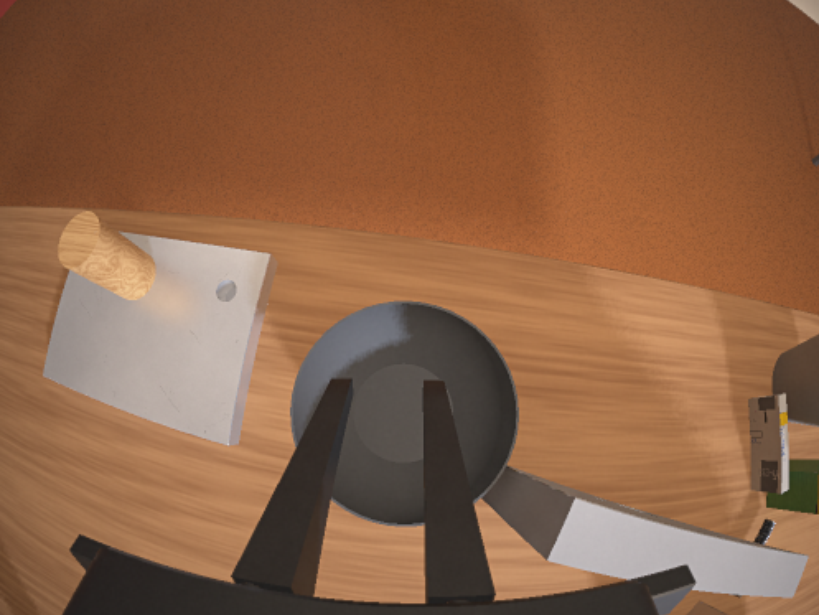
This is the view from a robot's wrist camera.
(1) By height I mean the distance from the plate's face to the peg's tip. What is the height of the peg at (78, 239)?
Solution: 6.3 cm
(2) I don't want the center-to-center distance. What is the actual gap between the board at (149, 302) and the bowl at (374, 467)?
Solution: 4.8 cm
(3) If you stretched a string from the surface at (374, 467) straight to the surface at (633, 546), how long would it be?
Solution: 14.2 cm
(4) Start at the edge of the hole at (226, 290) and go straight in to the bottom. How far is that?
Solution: 1.5 cm
